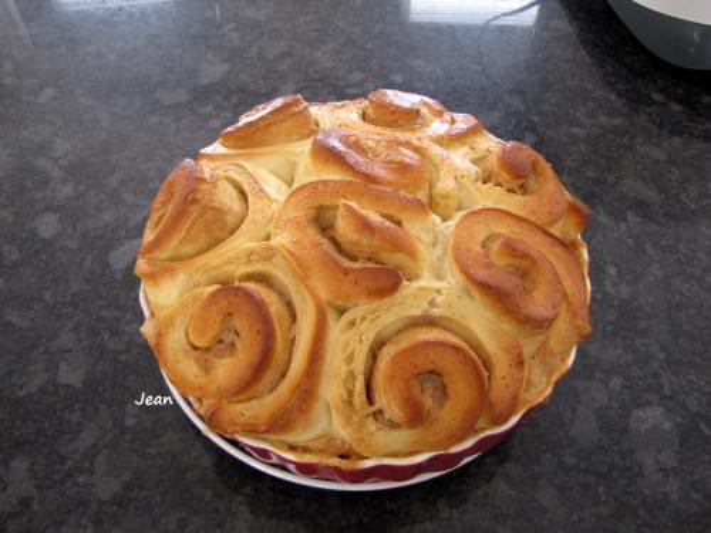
> What's the depth of the baked bread at (361, 277) in this frame in cm? No need to be exact.
56 cm
> Camera distance of the round baking dish at (357, 474) in cm? No need to be exact.
57 cm
> how far away is the round baking dish at (357, 474) from the spot at (127, 316)
Report lengths in cm. No need to be exact.
26 cm
> Who is nearer to the camera, the spot at (708, 367) or the spot at (297, 290)?
the spot at (297, 290)
> Find the depth of the spot at (127, 316). Report lengths in cm. No need to be exact.
74 cm
